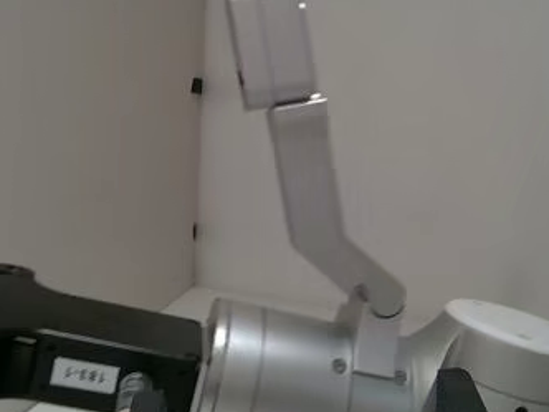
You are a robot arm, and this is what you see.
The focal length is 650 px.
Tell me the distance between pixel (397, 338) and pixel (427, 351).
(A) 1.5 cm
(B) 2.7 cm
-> A
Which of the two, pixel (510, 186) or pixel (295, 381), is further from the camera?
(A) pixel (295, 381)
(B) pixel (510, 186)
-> B
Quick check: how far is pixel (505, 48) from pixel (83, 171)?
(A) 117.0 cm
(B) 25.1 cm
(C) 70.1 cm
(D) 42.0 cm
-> D
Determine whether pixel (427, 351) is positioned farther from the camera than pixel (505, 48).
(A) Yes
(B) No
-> B
